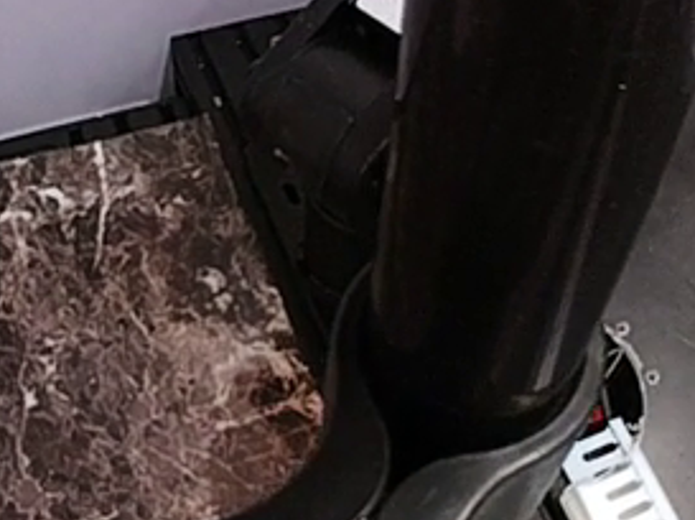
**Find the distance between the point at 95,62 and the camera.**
Estimated at 54.0 cm.

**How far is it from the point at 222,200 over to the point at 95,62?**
15.3 cm or so.

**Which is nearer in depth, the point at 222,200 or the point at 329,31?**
The point at 329,31.

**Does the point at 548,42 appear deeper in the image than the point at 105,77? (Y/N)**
N

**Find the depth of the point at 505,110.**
Close to 9.1 cm.

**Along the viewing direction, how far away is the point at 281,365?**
The camera is 40.7 cm from the point at 281,365.

